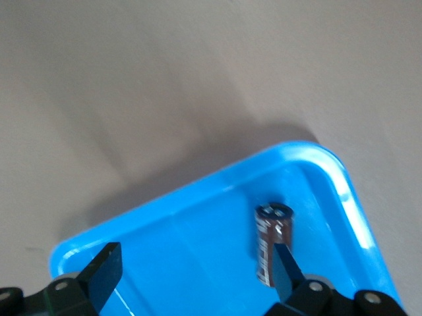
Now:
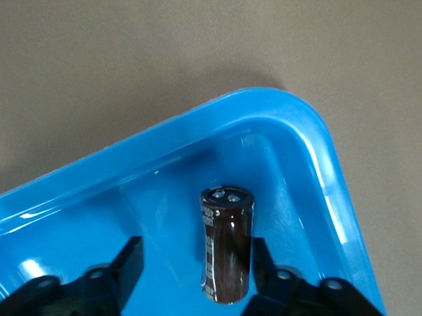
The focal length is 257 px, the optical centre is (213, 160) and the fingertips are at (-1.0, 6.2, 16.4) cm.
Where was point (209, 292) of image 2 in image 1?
[263, 279]
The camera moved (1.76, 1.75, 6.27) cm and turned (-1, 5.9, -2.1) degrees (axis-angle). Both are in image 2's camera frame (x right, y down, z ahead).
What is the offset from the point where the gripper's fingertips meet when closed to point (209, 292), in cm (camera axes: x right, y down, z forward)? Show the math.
Match in image 1: (263, 279)
Lens distortion: small
With the camera's turn undone = (263, 279) rotated by (1, -5.9, 2.1) degrees = (232, 273)
Parallax in x = 232 - 209 = 23 px
Pixels from centre = 232 - 213 = 19 px
Depth = (focal length * move right - pixels from centre * move ahead) / parallax = (257 * 1.76 - 19 * 6.27) / 23 = (452.32 - 119.13) / 23 = 333.19 / 23 = 14.5 cm
Right of the camera = (x - centre x) * depth / focal length = (209 - 213) * 14.5 / 257 = -0.2 cm
Down from the camera = (y - centre y) * depth / focal length = (292 - 160) * 14.5 / 257 = 7.4 cm
From the fingertips = (right, down, depth) - fingertips = (-0.2, 7.4, 14.5) - (-1.0, 6.2, 16.4) = (0.8, 1.2, -1.9) cm
Would closing now pinch that exact spot? maybe
